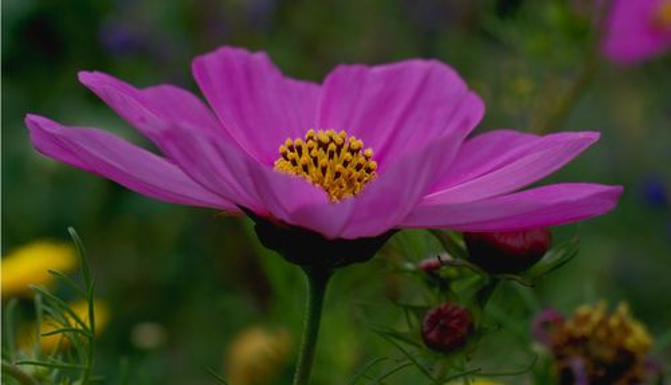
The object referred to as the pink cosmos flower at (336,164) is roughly 7.6 centimeters long.
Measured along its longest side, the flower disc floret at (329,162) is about 1.4 centimeters.
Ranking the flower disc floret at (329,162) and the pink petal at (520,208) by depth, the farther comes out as the flower disc floret.
